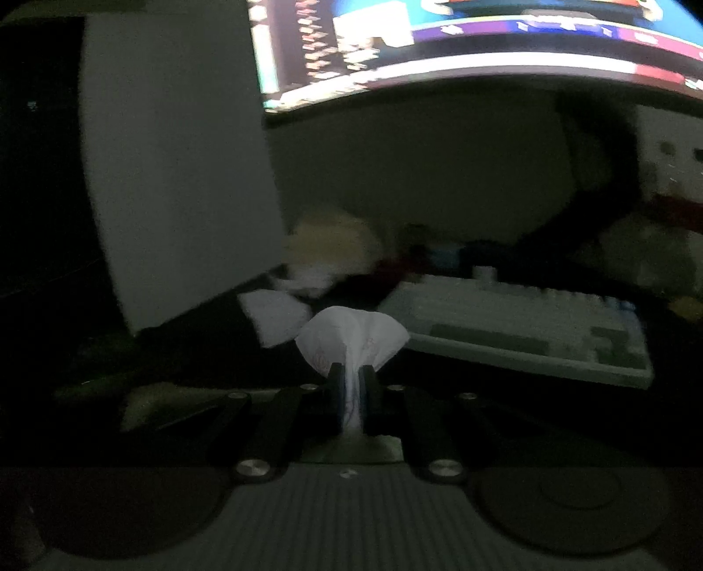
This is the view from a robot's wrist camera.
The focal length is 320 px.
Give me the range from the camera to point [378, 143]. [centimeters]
54.3
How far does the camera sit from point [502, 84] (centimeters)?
22.7
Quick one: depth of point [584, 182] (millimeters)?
392
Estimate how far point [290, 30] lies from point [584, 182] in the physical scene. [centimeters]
46.0
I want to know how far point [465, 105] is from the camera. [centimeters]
44.1
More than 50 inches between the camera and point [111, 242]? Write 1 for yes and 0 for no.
0
